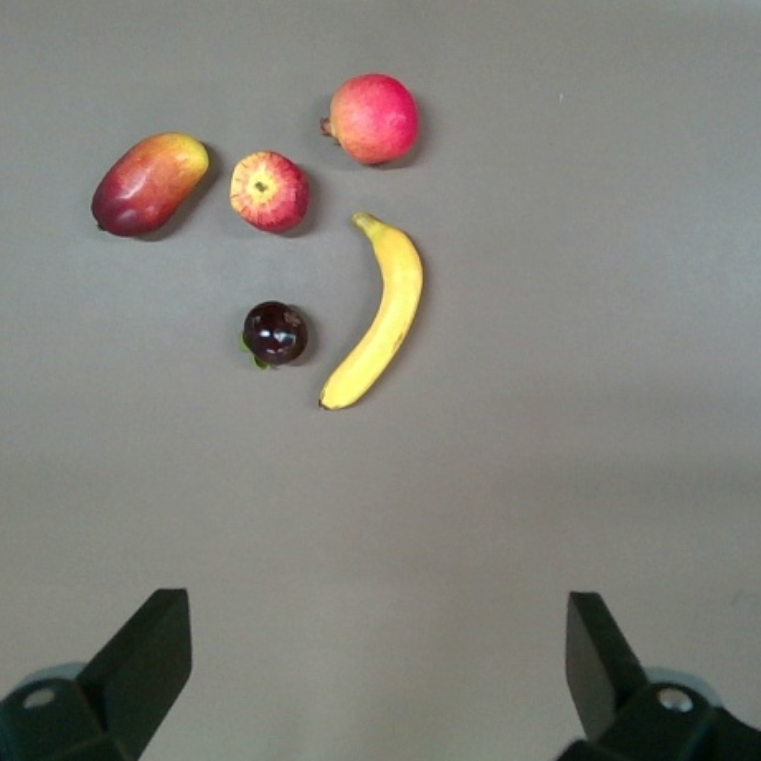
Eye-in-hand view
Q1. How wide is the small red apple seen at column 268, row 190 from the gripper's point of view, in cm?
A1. 6.9 centimetres

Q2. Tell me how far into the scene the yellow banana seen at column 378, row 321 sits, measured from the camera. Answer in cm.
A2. 60.0 centimetres

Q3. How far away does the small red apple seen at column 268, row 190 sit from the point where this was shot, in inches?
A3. 21.9 inches

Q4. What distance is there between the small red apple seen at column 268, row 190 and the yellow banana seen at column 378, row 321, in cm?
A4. 15.1 centimetres

